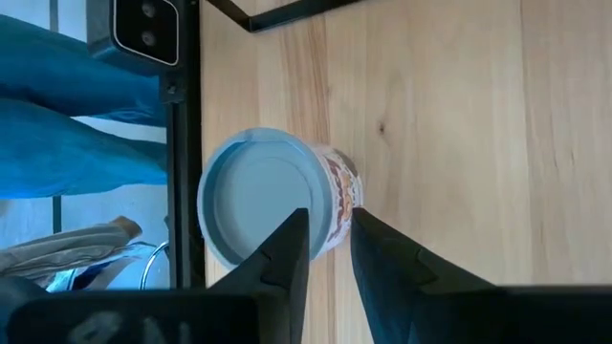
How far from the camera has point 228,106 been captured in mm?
213

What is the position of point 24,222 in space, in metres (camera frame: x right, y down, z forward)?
(-1.514, 0.289, 1.643)

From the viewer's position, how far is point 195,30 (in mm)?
221

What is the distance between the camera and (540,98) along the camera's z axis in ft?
0.456

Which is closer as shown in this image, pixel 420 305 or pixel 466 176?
pixel 420 305

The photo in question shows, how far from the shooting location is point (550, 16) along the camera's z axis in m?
0.139

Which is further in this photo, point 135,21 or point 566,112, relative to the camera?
point 135,21

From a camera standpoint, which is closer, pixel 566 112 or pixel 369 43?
pixel 566 112

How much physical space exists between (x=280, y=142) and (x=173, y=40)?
0.135 m

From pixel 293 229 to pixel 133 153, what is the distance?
2.546 ft

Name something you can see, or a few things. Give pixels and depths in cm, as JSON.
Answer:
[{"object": "grey-topped can", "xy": [273, 195], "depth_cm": 12.7}]

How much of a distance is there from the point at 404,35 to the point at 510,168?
86 millimetres

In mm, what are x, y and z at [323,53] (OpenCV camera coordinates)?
(10, -68, 185)

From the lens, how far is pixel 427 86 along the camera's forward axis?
0.160 metres

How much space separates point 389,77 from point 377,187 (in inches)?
2.36

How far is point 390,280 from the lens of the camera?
0.253ft

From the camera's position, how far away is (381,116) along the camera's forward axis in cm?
16.9

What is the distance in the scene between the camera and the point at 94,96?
654 millimetres
